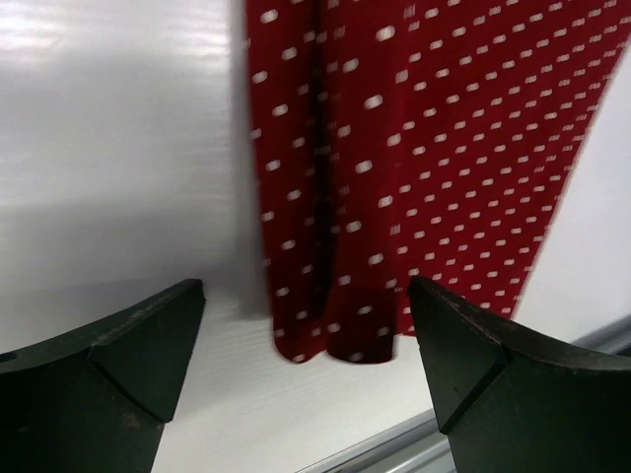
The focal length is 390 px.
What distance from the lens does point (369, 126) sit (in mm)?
113

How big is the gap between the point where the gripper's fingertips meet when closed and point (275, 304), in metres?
0.015

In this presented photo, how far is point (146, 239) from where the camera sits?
0.443 ft

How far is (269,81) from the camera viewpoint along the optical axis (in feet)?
0.415

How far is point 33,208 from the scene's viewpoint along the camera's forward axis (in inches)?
4.54

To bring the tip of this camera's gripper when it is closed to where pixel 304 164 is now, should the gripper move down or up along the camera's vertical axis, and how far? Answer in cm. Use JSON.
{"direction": "up", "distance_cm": 4.4}

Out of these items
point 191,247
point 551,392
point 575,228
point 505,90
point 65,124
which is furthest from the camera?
point 575,228

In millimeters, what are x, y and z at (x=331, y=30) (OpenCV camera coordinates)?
(4, -62, 112)

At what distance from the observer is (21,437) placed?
0.062m

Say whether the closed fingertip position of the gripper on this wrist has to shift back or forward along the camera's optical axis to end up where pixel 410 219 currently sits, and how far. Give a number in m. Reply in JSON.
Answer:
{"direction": "forward", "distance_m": 0.029}

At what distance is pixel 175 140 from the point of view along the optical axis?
130 millimetres

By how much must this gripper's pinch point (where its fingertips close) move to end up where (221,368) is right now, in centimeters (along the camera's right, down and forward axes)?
(-3.7, 3.9, 1.9)

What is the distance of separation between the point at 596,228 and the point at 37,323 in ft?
1.206

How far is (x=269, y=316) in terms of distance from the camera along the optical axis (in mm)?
172

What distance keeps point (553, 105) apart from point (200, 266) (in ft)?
0.617

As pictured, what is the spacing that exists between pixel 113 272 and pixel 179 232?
0.085 ft

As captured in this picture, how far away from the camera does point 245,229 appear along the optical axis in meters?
0.153

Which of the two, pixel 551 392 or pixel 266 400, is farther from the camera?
pixel 266 400

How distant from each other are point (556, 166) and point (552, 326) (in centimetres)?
17.6

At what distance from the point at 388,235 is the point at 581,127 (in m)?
0.159

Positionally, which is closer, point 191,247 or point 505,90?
point 191,247

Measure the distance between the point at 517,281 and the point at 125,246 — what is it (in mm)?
204

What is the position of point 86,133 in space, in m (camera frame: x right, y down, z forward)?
(-0.071, -0.033, 0.116)

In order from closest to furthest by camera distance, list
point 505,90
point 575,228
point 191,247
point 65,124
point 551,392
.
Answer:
1. point 551,392
2. point 65,124
3. point 191,247
4. point 505,90
5. point 575,228

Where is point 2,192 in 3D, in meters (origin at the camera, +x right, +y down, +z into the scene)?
(-0.091, -0.014, 0.111)

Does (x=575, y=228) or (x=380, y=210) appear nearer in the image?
(x=380, y=210)

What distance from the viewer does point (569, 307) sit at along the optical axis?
1.083 ft
